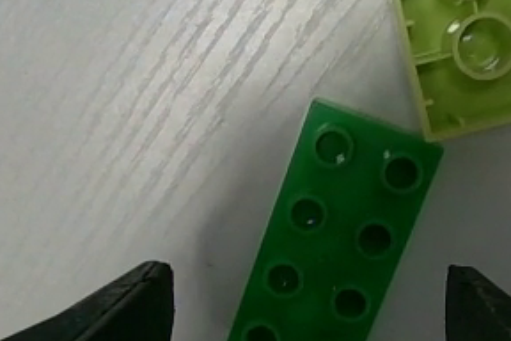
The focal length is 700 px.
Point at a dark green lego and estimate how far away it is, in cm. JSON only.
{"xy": [357, 178], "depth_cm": 15.6}
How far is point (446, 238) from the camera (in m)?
0.17
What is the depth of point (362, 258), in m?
0.16
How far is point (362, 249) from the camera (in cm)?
15.8
